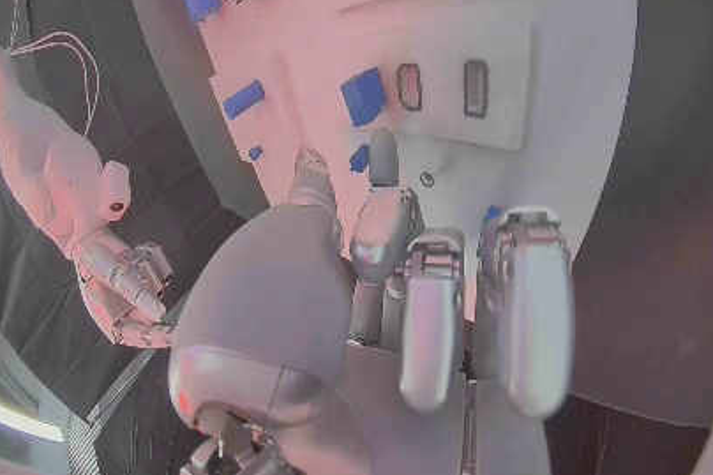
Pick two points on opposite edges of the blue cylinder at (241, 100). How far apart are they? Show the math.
Real size ~ 3.8 cm
Opposite edges: (224, 112), (261, 88)
Size in the image = sqrt((261 - 224)**2 + (112 - 88)**2) = 44 px
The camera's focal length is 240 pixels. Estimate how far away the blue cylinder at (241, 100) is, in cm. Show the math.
Depth = focal length * real size / size in the image = 240 * 3.8 / 44 = 20.7 cm
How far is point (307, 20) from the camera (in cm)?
15.1
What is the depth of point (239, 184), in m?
0.463
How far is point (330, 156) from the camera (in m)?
0.219
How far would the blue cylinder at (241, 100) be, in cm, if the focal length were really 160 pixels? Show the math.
Depth = focal length * real size / size in the image = 160 * 3.8 / 44 = 13.8 cm
